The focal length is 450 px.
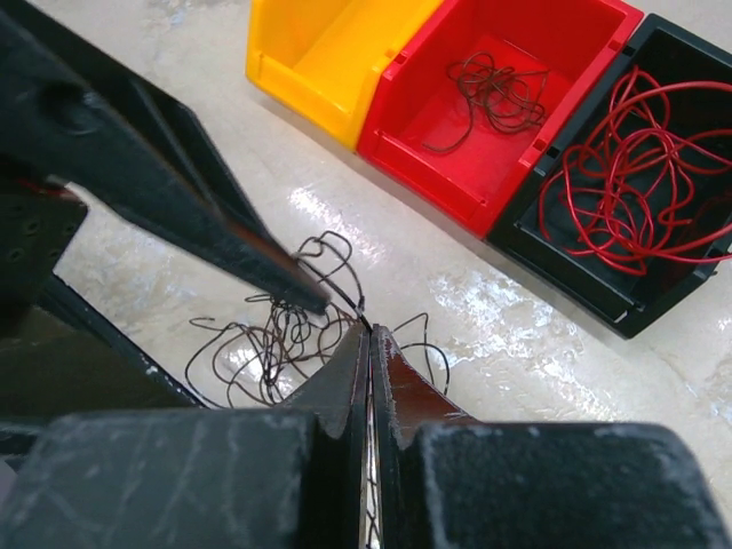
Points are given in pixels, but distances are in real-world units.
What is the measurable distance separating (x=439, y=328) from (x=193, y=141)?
24.7 cm

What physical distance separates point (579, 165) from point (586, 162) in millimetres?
35

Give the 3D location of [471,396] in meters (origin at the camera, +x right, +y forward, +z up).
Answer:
(0.072, 0.333, -0.085)

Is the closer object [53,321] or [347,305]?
[53,321]

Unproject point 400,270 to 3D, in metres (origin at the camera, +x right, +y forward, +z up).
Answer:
(0.020, 0.358, 0.009)

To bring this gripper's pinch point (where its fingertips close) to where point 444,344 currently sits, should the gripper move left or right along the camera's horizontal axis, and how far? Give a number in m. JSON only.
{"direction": "right", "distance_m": 0.054}

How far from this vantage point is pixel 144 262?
0.382 metres

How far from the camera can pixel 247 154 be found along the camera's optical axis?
39.3 cm

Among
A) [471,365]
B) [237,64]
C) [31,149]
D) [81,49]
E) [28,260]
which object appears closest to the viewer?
[31,149]

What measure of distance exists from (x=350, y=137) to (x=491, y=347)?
193 millimetres

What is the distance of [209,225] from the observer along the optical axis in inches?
4.12

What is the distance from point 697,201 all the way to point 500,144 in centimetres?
15.1

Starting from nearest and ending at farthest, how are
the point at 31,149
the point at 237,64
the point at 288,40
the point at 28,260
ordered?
the point at 31,149 → the point at 28,260 → the point at 288,40 → the point at 237,64

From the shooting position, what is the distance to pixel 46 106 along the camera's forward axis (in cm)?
7.9

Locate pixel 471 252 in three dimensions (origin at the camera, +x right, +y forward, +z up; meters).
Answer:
(0.076, 0.356, 0.023)

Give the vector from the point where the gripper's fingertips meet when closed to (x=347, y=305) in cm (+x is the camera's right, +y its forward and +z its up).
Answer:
(-2.1, 20.7, -0.1)

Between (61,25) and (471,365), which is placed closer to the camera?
(61,25)

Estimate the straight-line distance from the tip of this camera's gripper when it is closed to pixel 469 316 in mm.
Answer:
210

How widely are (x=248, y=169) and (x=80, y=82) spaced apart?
1.051ft

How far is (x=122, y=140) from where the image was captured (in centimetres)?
8.8

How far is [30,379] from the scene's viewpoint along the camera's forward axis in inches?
4.50

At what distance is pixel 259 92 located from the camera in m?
0.405

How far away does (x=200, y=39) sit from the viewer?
423 mm

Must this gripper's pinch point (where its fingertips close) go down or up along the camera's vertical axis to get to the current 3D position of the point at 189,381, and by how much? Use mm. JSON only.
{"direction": "down", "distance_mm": 62}

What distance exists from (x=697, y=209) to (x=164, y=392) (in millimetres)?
358

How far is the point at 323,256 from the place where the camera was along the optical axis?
36.7 centimetres
